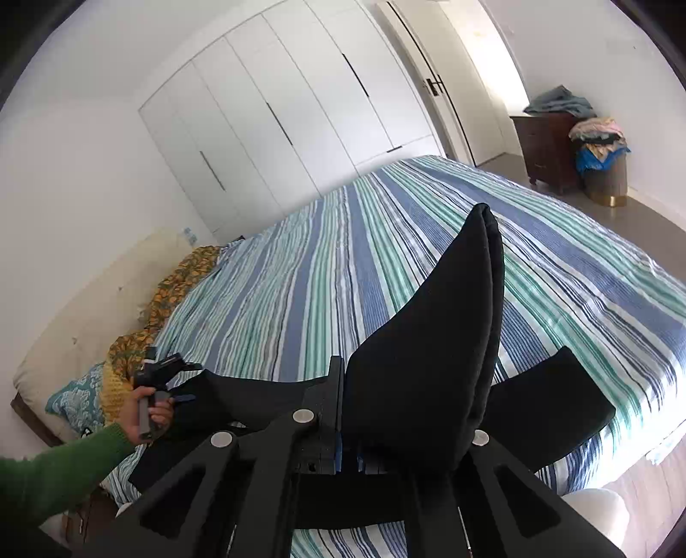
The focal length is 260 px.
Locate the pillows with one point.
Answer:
(82, 399)

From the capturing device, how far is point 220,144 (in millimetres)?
1900

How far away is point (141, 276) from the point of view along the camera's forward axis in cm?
119.3

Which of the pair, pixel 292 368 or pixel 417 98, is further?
pixel 417 98

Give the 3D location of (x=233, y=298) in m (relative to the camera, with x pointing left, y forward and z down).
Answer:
(0.452, 0.988, 0.012)

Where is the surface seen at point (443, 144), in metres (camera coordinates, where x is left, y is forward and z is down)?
(-0.953, 2.111, -1.473)

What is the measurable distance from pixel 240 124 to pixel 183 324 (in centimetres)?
185.8

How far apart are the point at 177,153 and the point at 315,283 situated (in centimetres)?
233.4

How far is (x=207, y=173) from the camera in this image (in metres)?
2.039

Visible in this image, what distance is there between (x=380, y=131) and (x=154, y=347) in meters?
2.252

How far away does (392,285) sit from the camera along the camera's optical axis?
1.819 ft

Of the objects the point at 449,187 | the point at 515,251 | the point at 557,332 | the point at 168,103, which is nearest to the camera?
the point at 557,332

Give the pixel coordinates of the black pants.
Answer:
(433, 344)

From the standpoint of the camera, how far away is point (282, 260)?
3.495 ft

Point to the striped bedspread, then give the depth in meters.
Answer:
[326, 275], 0.739 meters

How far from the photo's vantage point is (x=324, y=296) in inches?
25.81

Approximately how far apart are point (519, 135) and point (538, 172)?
299mm

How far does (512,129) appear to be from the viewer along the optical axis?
209.8 cm

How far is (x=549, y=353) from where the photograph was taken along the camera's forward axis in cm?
25.8

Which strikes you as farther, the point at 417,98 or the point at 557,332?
the point at 417,98
